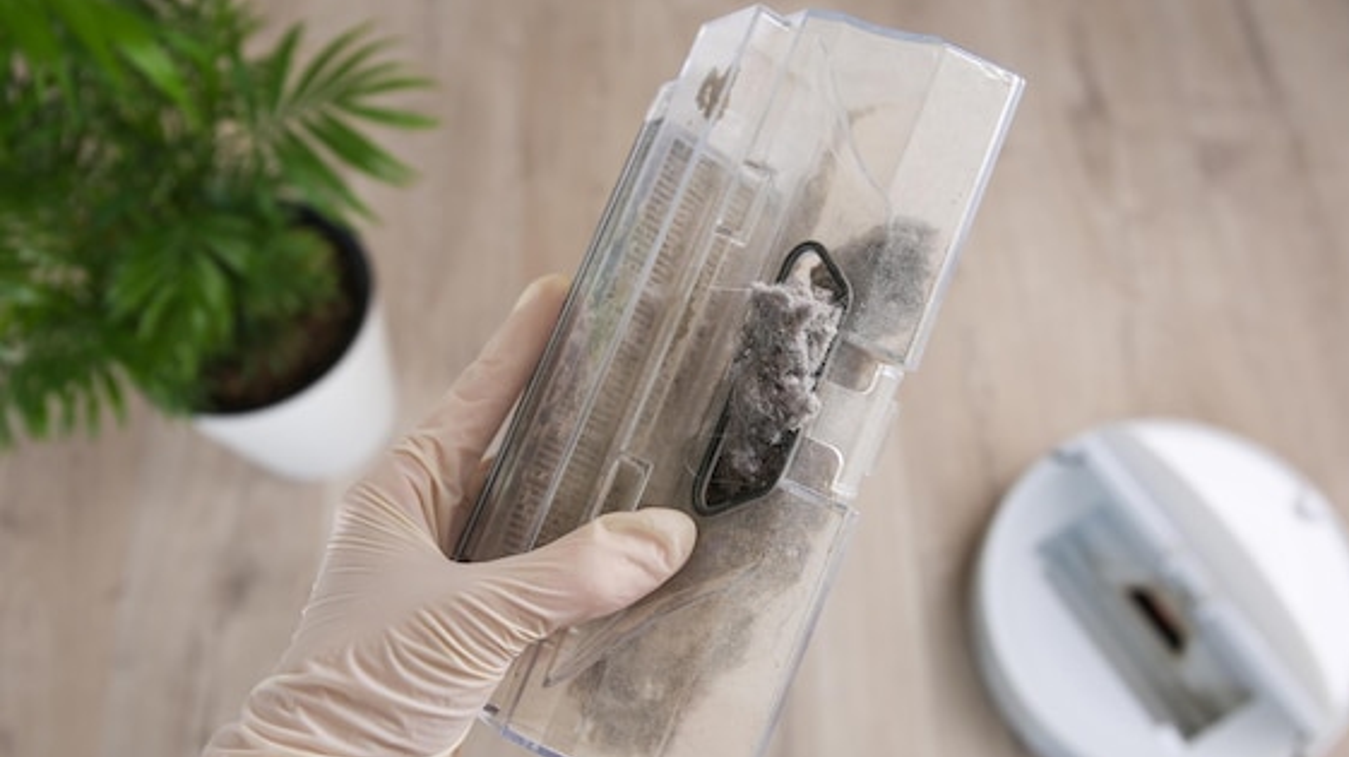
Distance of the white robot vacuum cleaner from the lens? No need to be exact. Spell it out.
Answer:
One thousand one hundred sixty-two millimetres.
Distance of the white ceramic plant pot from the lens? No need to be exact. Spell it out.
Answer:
One thousand eighty millimetres.
